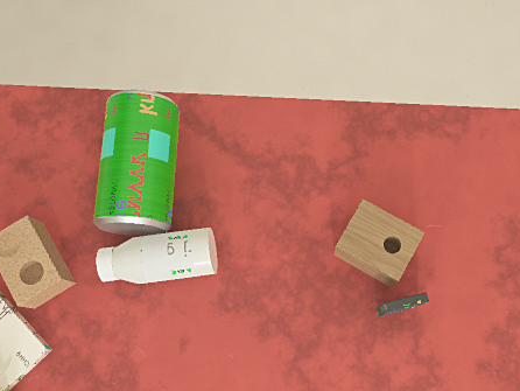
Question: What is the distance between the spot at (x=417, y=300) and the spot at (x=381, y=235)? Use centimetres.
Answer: 6.3

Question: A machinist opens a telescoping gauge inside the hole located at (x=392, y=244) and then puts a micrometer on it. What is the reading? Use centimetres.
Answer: 1.5

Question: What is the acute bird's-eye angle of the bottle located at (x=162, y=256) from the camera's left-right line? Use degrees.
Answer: 6

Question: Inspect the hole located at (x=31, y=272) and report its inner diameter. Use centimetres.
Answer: 2.1

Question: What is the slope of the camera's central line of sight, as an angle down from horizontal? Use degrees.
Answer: 73

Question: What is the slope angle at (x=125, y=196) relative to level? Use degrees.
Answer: 4

